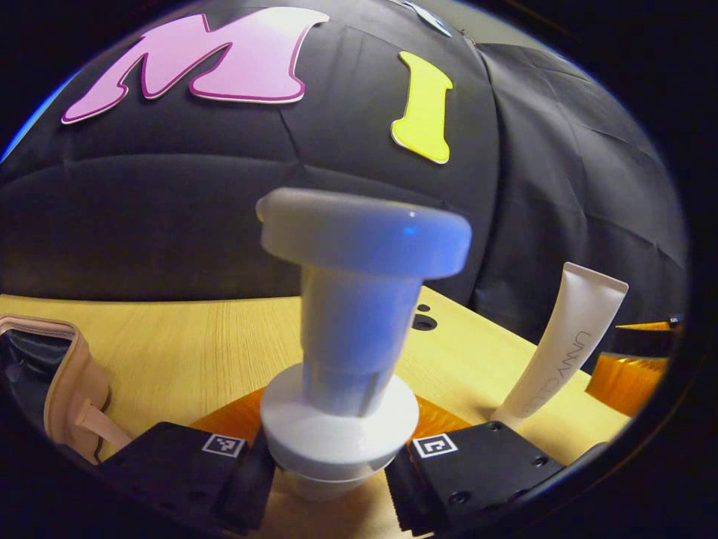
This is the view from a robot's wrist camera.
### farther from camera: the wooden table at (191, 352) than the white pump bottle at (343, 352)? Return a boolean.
True

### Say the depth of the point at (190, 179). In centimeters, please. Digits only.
21.5

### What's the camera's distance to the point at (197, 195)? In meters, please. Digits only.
0.229

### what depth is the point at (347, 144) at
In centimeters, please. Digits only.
29.7

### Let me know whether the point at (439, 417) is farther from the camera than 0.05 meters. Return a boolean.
True

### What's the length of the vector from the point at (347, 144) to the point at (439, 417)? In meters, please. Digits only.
0.352

